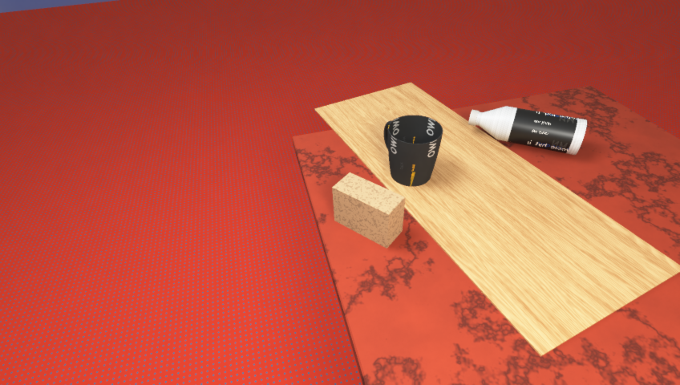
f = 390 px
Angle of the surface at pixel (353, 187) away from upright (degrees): 90
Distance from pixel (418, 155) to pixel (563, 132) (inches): 11.0
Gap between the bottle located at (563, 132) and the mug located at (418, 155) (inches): 5.2
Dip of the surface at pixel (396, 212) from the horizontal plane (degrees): 89
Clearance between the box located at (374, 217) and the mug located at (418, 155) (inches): 3.3
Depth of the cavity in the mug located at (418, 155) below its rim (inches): 3.6
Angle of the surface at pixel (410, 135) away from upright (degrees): 5
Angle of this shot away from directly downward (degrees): 49
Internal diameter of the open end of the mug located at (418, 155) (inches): 3.3
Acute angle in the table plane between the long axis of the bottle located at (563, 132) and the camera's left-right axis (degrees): 25
